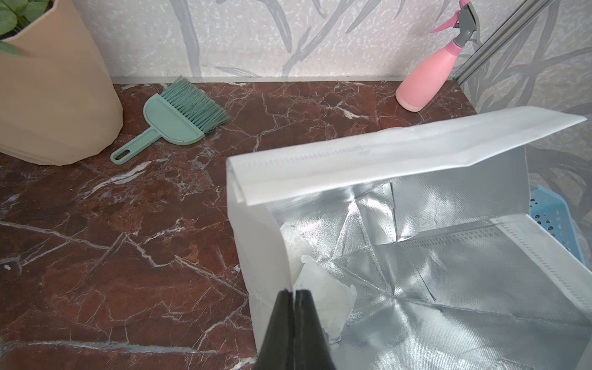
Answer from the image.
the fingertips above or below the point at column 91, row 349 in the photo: above
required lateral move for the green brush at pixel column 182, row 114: left
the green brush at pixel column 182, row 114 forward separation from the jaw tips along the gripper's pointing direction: 33.6 centimeters
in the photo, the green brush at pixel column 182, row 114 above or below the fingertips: above
